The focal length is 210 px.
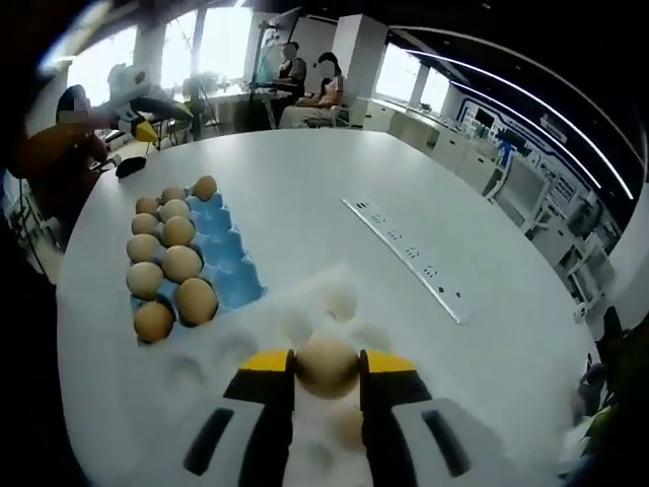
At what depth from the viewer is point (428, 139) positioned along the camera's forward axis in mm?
3174

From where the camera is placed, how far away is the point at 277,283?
0.770 ft

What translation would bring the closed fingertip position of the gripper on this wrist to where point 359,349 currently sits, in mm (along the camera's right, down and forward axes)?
(16, 31, 41)

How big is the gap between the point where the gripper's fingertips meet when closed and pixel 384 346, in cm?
6.8

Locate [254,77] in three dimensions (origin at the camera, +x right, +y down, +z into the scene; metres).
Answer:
(-0.580, -1.363, 1.203)

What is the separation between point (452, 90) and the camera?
14.974ft

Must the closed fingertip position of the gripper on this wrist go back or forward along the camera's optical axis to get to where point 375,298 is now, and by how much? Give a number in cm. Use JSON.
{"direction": "forward", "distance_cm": 8.0}

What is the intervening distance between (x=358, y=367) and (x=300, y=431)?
3.01 inches

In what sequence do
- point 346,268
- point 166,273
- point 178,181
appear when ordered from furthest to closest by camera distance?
point 178,181 → point 346,268 → point 166,273

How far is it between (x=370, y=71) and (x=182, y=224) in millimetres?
4702

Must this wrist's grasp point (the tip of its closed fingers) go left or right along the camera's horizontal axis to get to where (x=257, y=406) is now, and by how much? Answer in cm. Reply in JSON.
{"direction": "left", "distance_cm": 3.4}

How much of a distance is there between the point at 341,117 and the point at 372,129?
3.786 ft

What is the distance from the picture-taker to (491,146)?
62.97 inches

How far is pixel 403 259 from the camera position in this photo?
30.3 centimetres

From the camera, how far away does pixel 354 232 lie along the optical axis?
32.1 cm

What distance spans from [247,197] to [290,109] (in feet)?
6.10

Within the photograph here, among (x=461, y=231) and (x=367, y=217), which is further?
(x=461, y=231)

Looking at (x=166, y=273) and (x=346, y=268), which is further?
(x=346, y=268)

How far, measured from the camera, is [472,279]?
0.991 ft

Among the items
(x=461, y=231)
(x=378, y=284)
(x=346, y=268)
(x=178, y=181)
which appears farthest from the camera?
(x=461, y=231)

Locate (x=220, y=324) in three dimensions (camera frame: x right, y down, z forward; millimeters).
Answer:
(-90, 62, 156)

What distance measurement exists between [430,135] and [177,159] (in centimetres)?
394.3

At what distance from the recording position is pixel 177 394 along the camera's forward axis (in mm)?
106

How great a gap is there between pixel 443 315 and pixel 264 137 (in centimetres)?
63.9

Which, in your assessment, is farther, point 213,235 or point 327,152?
point 327,152

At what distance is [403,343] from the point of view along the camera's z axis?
17.6 cm

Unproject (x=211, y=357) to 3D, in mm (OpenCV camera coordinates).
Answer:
(-92, 86, 136)
